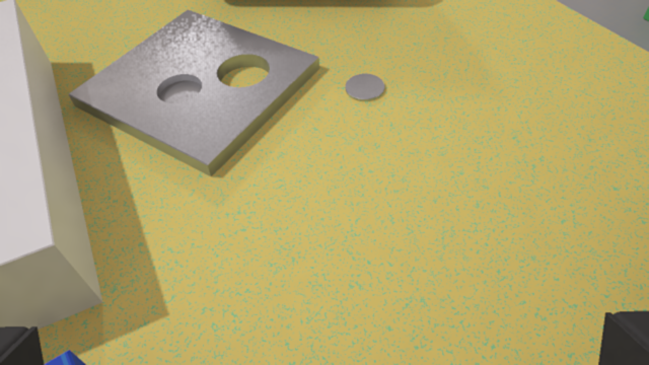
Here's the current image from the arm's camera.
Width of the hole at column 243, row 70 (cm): 3.1 centimeters
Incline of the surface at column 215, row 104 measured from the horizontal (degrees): 0 deg
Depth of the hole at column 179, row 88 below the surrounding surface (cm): 0.5 centimeters
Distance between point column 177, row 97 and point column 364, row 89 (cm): 10.7 centimeters
